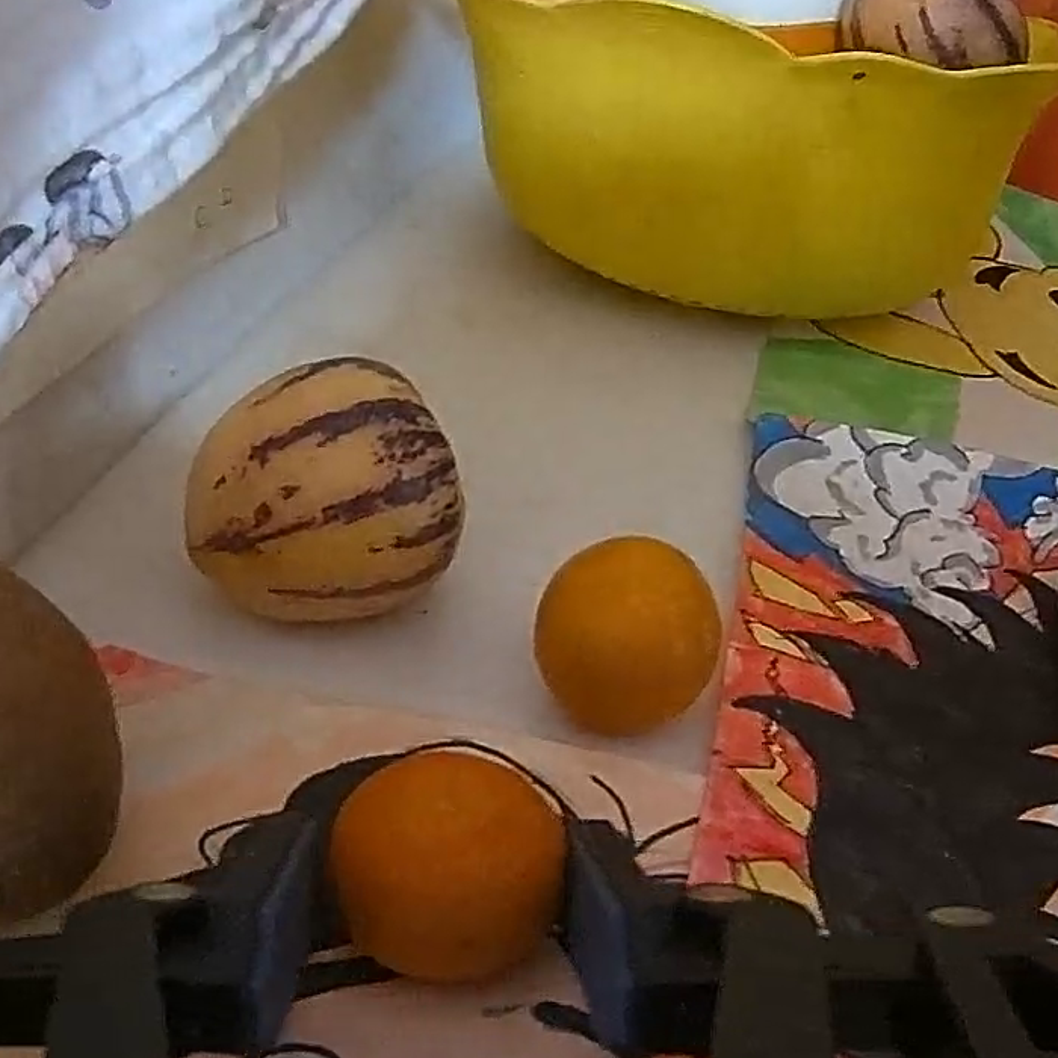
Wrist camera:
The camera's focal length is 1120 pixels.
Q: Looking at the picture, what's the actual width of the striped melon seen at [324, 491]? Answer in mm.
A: 50
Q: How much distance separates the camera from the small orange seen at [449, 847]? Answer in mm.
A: 142
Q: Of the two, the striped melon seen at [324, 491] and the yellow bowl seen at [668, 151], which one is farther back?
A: yellow bowl
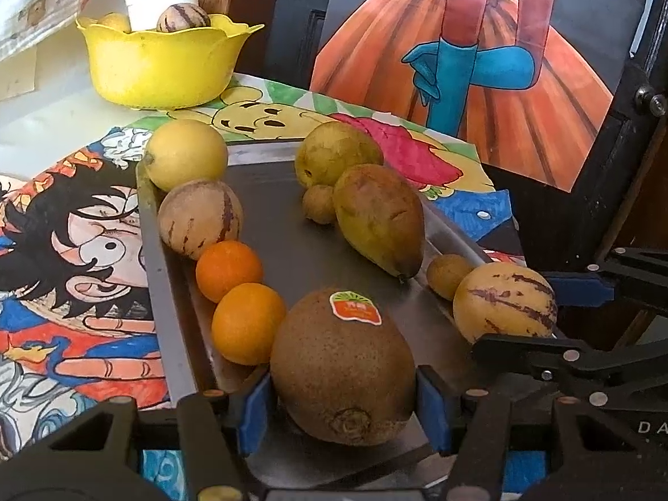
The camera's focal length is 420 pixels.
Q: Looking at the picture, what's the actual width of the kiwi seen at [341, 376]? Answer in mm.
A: 48
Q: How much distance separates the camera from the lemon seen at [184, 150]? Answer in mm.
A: 250
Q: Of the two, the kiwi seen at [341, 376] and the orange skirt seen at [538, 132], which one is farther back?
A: orange skirt
